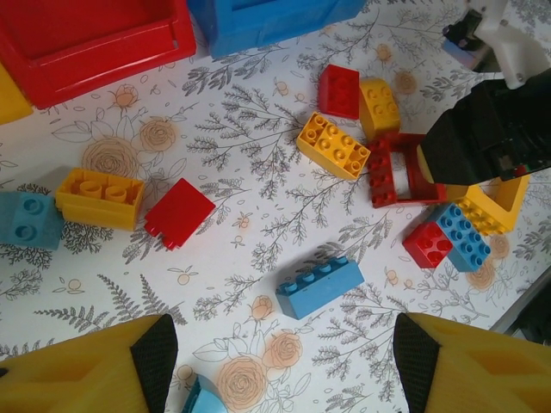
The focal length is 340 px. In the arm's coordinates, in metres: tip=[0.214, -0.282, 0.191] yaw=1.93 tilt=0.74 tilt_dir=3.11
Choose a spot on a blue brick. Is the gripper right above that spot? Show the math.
Blue brick: at (318, 286)
Spot straight below the gripper: (208, 300)
Offset right in the image ≈ 0.077 m
Offset up in the image ≈ 0.009 m
Image right, in the arm's axes = (cos(yaw), sin(yaw)) = (cos(1.93), sin(1.93)) = (-0.352, 0.936)
Image up, in the arm's axes = (-sin(yaw), cos(yaw)) = (-0.936, -0.352)
Move = offset right × image right + offset up × image up = 0.077 × (-0.352, 0.936) + 0.009 × (-0.936, -0.352) = (-0.036, 0.069) m
Goal = tip + move = (0.214, -0.282) + (-0.036, 0.069) = (0.178, -0.213) m
Length of the move = √((-0.036)² + 0.069²) = 0.078 m
Lined up (within 0.02 m)? 0.078 ≥ 0.02, so no
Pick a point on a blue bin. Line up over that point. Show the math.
Blue bin: at (258, 21)
Spot straight below the gripper: (208, 300)
Offset right in the image ≈ 0.023 m
Offset up in the image ≈ 0.205 m
Image right, in the arm's axes = (cos(yaw), sin(yaw)) = (cos(1.93), sin(1.93)) = (-0.352, 0.936)
Image up, in the arm's axes = (-sin(yaw), cos(yaw)) = (-0.936, -0.352)
Move = offset right × image right + offset up × image up = 0.023 × (-0.352, 0.936) + 0.205 × (-0.936, -0.352) = (-0.200, -0.051) m
Goal = tip + move = (0.214, -0.282) + (-0.200, -0.051) = (0.014, -0.333) m
Length of the move = √((-0.200)² + (-0.051)²) = 0.206 m
Lined up already (within 0.02 m)? 0.206 ≥ 0.02, so no
